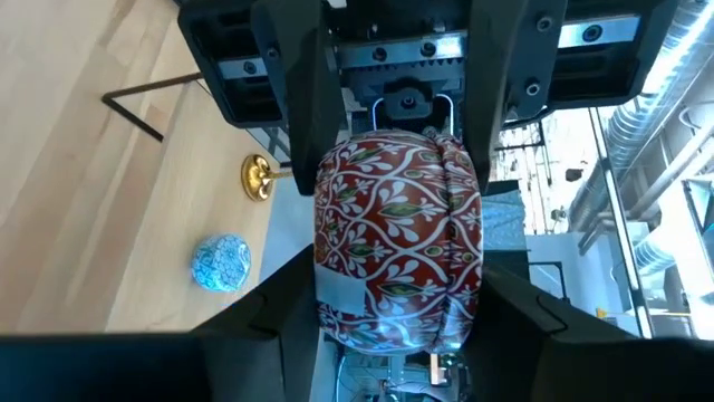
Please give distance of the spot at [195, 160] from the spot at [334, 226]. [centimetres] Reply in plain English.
It's about 36.7 cm.
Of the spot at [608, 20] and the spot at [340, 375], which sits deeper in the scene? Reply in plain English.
The spot at [340, 375] is deeper.
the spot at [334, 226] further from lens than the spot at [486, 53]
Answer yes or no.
No.
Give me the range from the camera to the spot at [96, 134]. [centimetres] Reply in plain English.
I'd say 44.9 cm.
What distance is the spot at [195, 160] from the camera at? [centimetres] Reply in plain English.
I'd say 40.6 cm.
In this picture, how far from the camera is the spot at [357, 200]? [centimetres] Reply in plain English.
Estimated at 8.6 cm.
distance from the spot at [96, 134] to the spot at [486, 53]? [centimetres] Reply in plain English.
Best guess: 49.6 cm.
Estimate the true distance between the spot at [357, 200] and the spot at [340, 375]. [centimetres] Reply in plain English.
Best guess: 316.5 cm.
